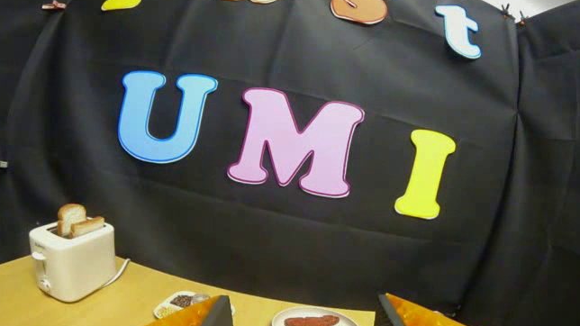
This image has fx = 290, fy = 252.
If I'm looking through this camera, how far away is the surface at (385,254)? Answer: 0.804m
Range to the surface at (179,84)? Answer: 0.823m
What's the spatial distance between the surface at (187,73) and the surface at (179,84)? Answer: 0.045m
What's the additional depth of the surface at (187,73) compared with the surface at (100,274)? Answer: 0.260m
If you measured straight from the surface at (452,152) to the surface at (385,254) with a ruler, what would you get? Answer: 0.412m
